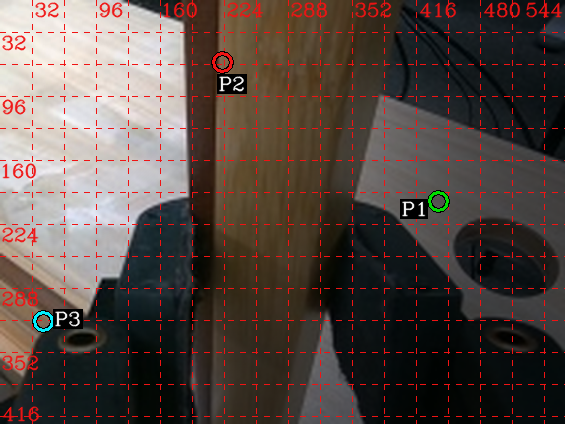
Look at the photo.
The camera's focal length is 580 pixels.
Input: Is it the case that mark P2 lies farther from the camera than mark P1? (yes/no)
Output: no
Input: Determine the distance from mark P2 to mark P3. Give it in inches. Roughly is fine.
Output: It comes to 5 inches.
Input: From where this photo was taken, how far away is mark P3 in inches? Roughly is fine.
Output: I'd say 7 inches.
